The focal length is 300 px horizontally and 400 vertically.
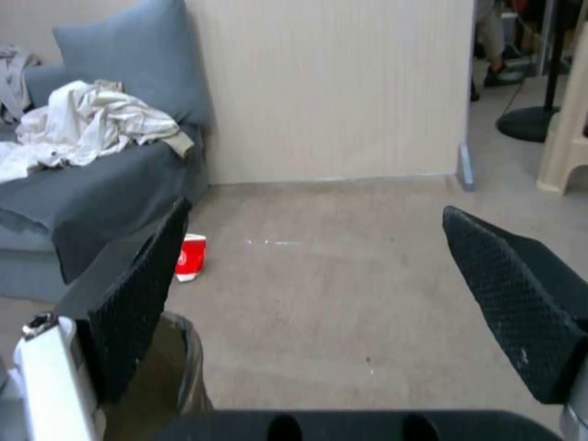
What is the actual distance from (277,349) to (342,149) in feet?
2.77

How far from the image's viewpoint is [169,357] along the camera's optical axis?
47.9cm

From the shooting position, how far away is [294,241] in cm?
109.0

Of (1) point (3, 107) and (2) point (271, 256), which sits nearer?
(2) point (271, 256)

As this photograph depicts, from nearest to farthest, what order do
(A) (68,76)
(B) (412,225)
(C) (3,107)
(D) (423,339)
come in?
(D) (423,339)
(B) (412,225)
(A) (68,76)
(C) (3,107)

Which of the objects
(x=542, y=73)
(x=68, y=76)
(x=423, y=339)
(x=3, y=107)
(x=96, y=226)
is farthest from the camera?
(x=542, y=73)

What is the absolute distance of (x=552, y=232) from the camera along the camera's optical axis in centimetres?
91.8

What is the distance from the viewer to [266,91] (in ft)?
4.44

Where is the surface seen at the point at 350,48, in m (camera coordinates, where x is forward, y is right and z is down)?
(1.219, 0.227, -0.536)

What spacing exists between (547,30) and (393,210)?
8.902 feet

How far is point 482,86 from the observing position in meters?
2.39

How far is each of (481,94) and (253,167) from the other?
1.87 meters

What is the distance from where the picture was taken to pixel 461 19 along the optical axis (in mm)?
1112

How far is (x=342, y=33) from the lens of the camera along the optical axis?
3.962 ft

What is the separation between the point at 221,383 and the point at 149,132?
2.847ft

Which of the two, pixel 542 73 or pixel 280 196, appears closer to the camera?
pixel 280 196

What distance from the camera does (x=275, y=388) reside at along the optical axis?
0.65 m

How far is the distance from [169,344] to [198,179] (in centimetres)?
105.7

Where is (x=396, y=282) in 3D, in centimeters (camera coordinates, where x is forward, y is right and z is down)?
(85.2, 29.0, 13.0)

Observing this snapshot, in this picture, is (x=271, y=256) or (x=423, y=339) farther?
(x=271, y=256)

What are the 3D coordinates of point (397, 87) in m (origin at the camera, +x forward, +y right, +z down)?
(1.235, 0.424, -0.421)

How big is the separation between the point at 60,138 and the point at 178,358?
3.450 ft

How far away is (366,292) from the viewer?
2.756 feet
